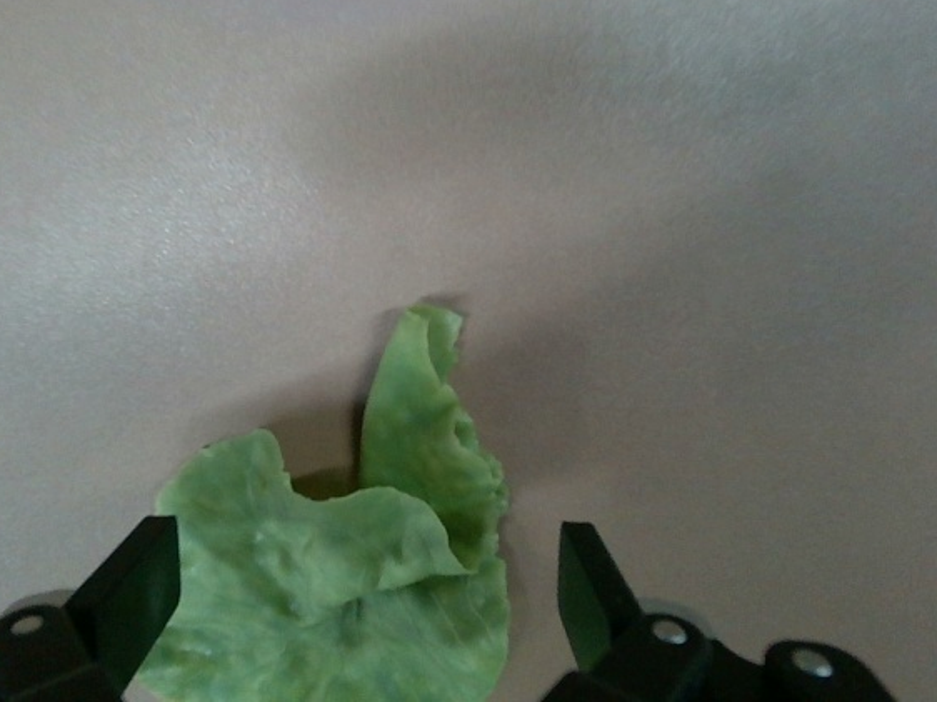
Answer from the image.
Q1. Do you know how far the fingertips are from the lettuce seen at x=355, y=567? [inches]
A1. 0.2 in

